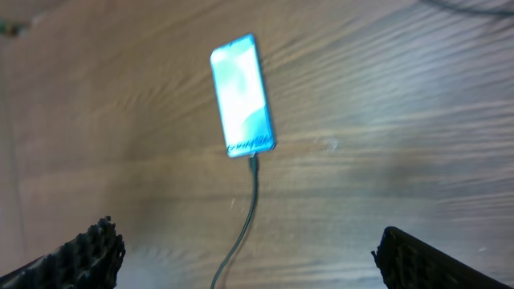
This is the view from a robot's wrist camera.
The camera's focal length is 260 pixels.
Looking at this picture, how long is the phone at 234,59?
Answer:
I'd put the phone at 234,59 at 15.7 centimeters.
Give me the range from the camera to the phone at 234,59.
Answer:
Roughly 35.7 centimeters from the viewpoint.
